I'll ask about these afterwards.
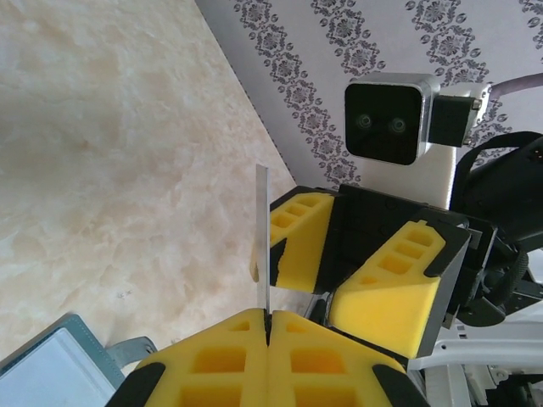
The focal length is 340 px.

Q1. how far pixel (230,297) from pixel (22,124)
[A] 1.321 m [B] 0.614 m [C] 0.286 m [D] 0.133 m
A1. [C] 0.286 m

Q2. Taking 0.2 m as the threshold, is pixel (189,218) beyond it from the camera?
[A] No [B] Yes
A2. [B] Yes

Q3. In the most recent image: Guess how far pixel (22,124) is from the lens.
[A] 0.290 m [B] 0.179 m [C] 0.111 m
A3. [A] 0.290 m

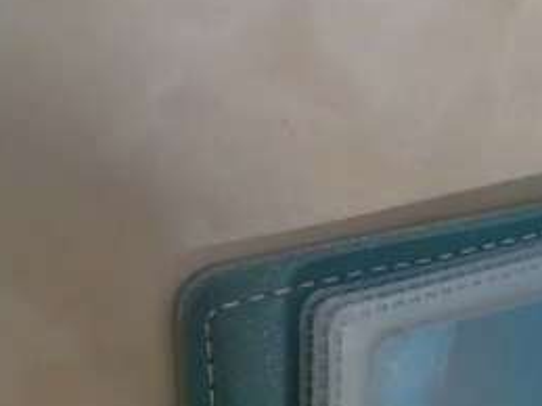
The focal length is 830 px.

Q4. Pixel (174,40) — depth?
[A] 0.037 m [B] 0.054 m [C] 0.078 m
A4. [C] 0.078 m

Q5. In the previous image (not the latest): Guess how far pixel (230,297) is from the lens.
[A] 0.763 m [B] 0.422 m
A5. [B] 0.422 m

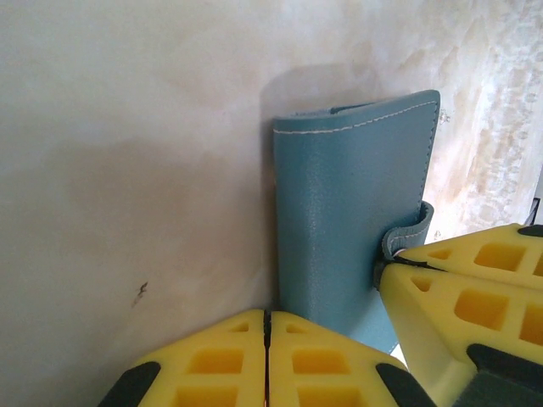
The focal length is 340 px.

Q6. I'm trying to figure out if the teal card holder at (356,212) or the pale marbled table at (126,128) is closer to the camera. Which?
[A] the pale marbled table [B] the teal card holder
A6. [A] the pale marbled table

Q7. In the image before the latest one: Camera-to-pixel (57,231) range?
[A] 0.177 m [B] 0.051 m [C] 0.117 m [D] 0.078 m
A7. [D] 0.078 m

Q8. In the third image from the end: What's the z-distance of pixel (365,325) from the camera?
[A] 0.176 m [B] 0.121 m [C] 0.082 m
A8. [B] 0.121 m

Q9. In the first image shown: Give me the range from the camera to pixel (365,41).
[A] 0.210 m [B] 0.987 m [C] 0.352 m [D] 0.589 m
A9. [D] 0.589 m

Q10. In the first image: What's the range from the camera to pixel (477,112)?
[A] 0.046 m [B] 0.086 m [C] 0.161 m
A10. [C] 0.161 m

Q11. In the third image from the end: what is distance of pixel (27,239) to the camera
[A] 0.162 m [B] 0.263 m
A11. [B] 0.263 m

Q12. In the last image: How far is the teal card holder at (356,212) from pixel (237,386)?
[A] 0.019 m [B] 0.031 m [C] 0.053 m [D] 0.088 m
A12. [C] 0.053 m

